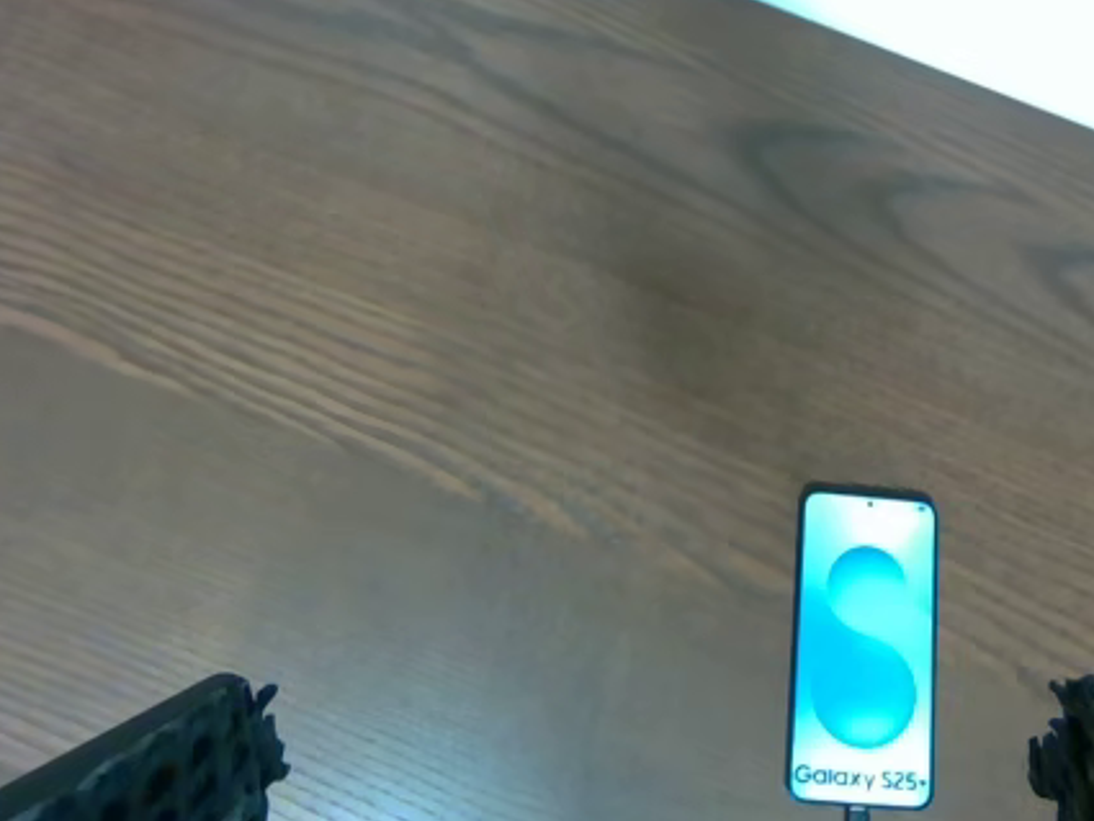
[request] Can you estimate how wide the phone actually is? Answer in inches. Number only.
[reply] 2.9
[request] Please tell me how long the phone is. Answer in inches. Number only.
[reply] 6.3
